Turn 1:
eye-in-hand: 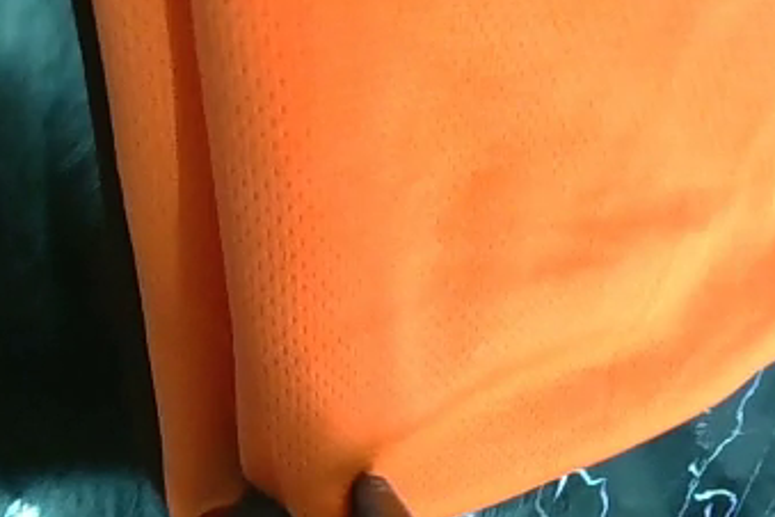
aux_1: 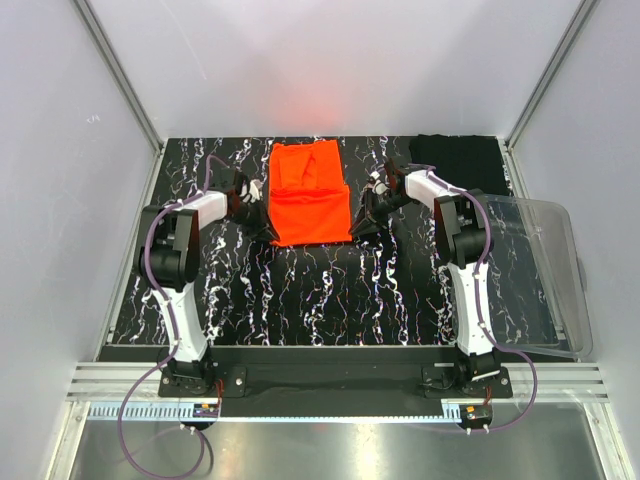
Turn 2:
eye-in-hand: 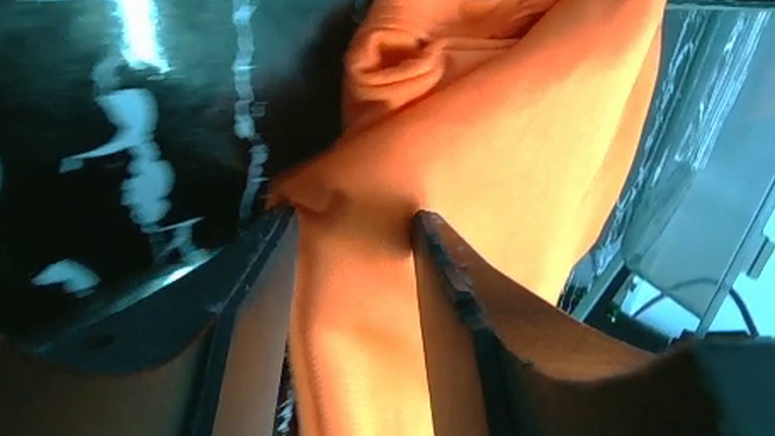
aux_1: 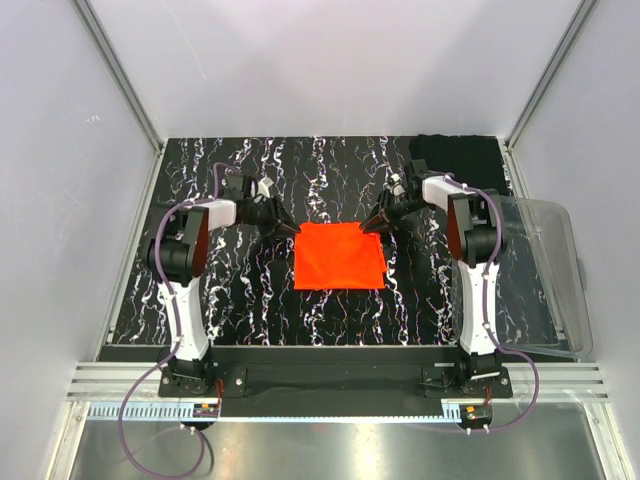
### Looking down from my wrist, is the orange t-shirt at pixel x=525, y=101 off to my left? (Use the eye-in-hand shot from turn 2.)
no

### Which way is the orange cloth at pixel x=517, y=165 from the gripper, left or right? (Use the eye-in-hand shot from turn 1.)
right

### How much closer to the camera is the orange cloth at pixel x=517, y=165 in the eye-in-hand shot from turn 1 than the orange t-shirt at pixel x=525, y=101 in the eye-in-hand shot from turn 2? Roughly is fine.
44 millimeters

